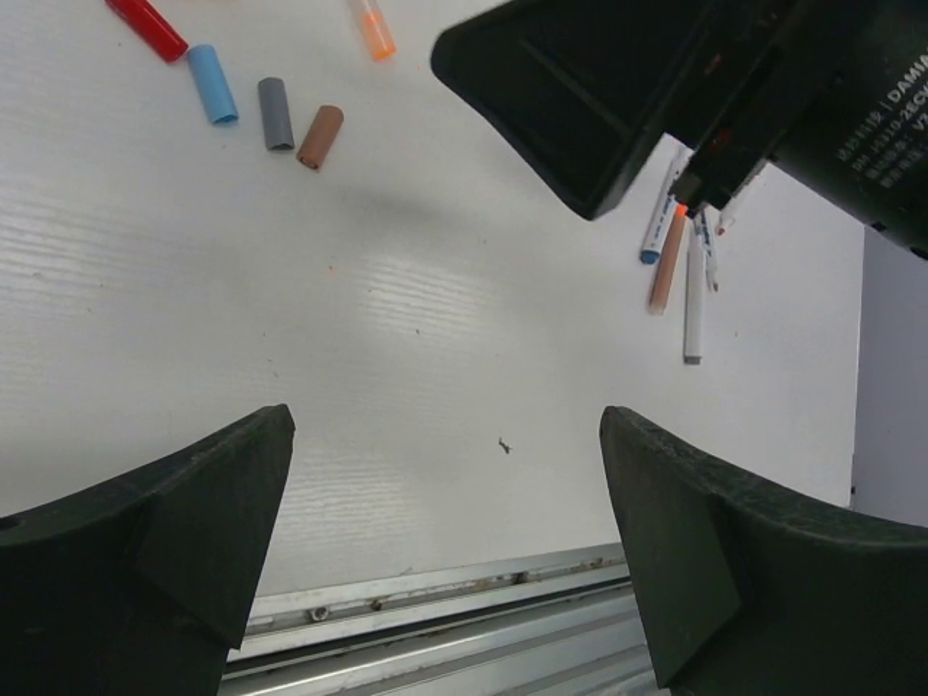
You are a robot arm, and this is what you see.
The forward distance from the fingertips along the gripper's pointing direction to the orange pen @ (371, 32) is 9.1 in.
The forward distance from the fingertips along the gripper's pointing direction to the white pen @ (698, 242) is 11.1 in.
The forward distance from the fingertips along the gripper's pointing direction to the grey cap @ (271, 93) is 6.9 in.
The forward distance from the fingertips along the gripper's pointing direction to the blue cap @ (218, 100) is 6.2 in.
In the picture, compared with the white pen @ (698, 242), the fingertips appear lower.
